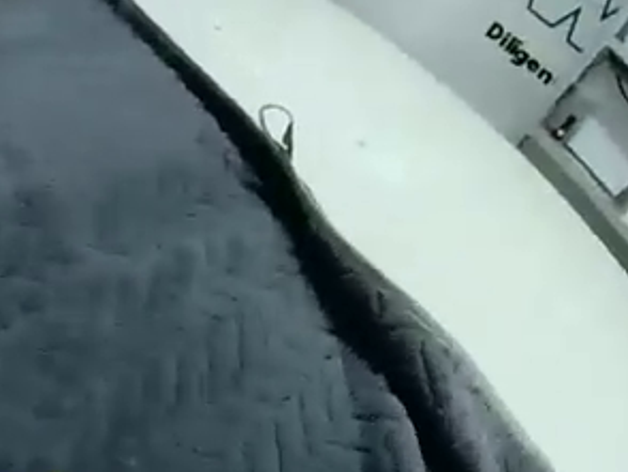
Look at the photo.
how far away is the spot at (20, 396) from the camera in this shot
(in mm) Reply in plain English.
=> The spot at (20, 396) sits 130 millimetres from the camera.
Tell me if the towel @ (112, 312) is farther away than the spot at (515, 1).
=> no
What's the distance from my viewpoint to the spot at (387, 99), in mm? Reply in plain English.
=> Along the camera's viewing axis, the spot at (387, 99) is 598 millimetres out.
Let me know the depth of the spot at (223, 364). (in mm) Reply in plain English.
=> The picture puts the spot at (223, 364) at a depth of 187 millimetres.
